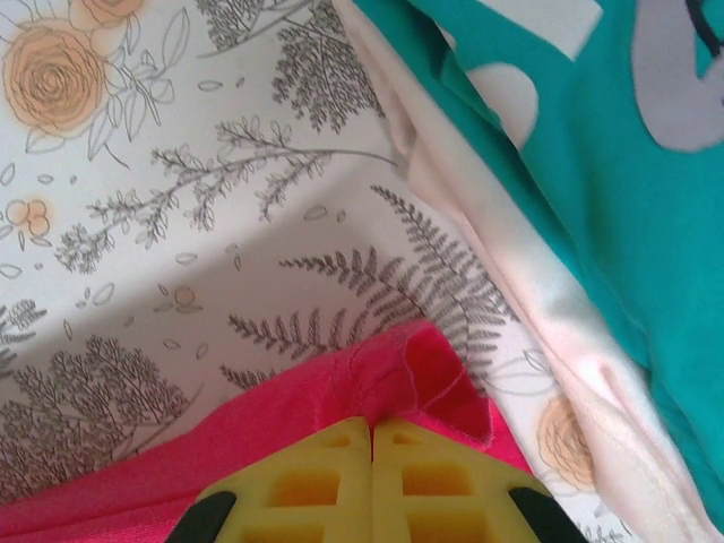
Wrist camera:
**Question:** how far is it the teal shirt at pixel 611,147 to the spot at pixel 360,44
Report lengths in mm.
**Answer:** It's about 79 mm.

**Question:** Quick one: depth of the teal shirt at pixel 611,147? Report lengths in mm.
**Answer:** Approximately 87 mm.

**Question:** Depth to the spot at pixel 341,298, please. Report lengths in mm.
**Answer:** The camera is 162 mm from the spot at pixel 341,298.

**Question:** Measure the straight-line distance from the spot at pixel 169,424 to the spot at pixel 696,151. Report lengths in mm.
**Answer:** About 185 mm, straight-line.

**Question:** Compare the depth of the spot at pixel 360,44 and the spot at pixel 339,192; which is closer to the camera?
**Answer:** The spot at pixel 360,44 sits closer.

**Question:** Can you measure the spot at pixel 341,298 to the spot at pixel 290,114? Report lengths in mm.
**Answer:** Somewhere around 68 mm.

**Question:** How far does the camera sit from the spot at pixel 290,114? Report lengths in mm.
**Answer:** About 157 mm from the camera.

